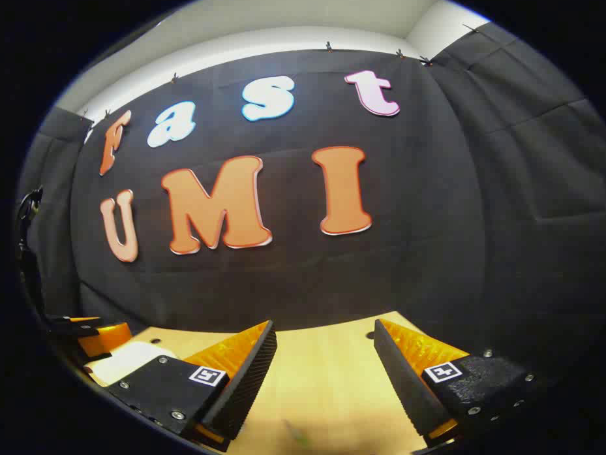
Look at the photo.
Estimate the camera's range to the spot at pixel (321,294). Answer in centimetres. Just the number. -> 65.8
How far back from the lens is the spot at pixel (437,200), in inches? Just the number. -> 23.9
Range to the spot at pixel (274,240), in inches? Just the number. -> 24.5
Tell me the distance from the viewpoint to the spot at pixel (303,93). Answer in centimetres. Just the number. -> 57.4
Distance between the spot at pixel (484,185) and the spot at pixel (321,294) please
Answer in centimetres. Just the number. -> 68.1
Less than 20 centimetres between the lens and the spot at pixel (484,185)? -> No.
